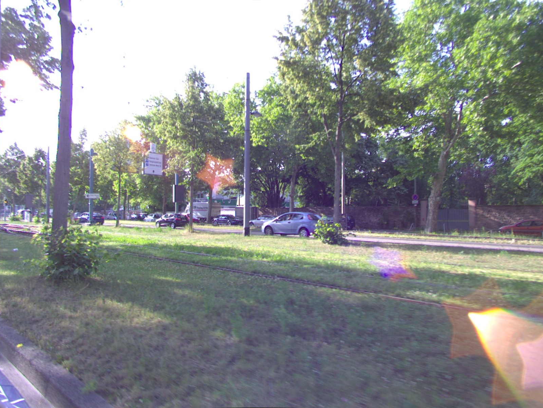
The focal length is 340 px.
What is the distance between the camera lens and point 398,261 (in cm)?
952

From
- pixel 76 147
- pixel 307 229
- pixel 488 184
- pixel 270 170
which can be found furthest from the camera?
pixel 270 170

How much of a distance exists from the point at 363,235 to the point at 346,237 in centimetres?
832

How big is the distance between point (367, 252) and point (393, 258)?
5.12 ft

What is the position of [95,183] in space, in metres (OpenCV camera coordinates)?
(-17.75, -2.03, 33.42)

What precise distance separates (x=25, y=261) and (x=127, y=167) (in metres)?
25.1

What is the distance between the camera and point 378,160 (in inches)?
1668

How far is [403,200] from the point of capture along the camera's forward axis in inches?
1696

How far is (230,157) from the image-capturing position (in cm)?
2193

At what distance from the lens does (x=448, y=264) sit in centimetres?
937

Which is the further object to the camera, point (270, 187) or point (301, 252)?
point (270, 187)

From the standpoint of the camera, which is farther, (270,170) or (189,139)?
(270,170)

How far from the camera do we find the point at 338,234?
14.5 metres

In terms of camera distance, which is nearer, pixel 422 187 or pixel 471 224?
pixel 471 224

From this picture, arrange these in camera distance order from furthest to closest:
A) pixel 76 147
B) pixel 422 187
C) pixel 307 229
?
pixel 422 187 > pixel 76 147 > pixel 307 229

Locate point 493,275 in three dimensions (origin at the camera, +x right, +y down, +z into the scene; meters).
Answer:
(4.83, 1.51, 7.58)

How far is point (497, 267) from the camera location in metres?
8.86

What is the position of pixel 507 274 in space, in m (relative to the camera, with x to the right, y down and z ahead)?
(5.11, 1.48, 7.55)

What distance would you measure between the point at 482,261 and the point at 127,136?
26.7 metres

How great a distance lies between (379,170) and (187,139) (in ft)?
105

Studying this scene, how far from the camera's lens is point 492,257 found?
10.8 metres

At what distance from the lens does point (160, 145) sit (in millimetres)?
39447

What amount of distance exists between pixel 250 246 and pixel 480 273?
785 centimetres
